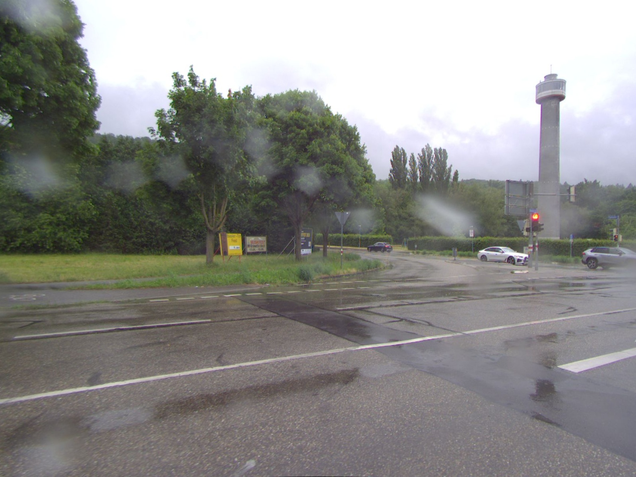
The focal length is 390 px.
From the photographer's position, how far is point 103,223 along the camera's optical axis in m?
39.5

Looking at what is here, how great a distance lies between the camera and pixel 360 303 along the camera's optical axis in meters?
9.83

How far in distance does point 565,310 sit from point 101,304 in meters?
10.6

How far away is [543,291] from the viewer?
12.4 m

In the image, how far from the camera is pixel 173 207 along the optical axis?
1817 cm

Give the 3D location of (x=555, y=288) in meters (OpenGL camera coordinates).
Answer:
(8.06, -1.64, -13.21)

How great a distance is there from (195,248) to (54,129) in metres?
30.0

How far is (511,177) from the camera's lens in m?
28.4

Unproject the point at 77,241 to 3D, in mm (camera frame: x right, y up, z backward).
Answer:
(-22652, -271, -37126)

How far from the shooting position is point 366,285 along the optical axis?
22072 millimetres

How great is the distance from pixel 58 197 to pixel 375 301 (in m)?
37.3

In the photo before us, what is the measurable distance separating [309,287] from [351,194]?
48.5 ft

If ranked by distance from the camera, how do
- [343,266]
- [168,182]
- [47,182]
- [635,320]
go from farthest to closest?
[47,182], [343,266], [168,182], [635,320]

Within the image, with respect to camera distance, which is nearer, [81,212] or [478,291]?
[478,291]

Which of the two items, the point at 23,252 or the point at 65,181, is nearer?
the point at 23,252

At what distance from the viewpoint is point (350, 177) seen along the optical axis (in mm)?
25816

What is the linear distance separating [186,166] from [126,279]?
7079 millimetres

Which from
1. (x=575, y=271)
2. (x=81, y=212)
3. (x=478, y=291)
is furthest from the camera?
(x=81, y=212)

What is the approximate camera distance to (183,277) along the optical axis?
13.5 meters

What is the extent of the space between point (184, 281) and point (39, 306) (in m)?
4.41

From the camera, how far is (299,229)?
28.7 m

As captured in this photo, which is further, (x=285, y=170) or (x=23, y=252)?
(x=23, y=252)

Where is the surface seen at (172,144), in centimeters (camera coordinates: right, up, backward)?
(-602, 373, -1635)
